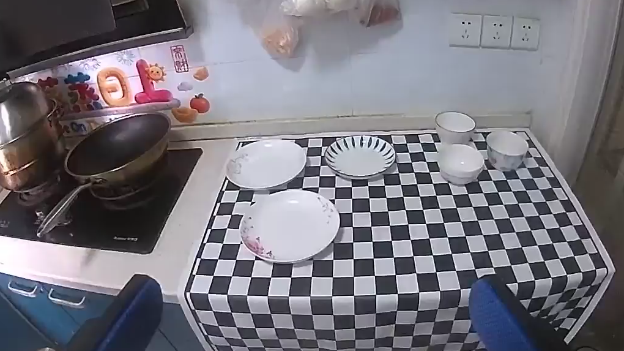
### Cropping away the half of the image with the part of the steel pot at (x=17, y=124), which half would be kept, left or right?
right

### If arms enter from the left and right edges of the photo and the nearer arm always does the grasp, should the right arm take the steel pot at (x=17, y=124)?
no

